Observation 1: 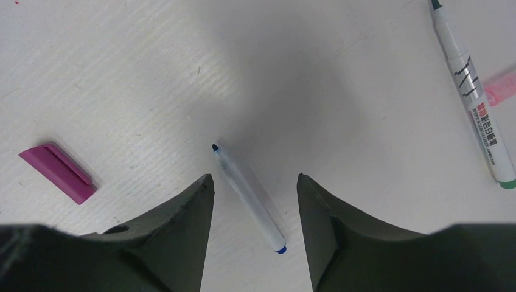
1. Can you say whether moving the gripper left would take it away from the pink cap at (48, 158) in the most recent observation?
no
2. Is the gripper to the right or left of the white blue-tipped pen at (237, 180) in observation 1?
right
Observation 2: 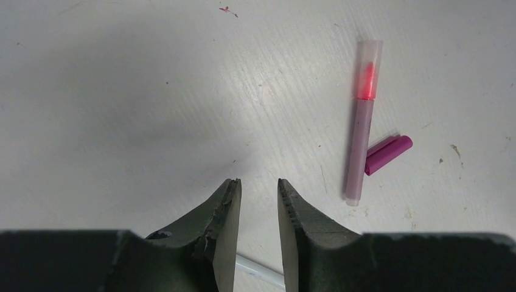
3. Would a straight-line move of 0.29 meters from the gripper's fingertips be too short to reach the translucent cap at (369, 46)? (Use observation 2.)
no
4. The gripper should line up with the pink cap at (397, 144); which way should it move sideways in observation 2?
right
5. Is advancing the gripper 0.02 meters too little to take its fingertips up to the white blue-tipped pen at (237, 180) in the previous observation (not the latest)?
no
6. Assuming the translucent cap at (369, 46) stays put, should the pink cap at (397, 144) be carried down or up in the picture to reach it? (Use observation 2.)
up
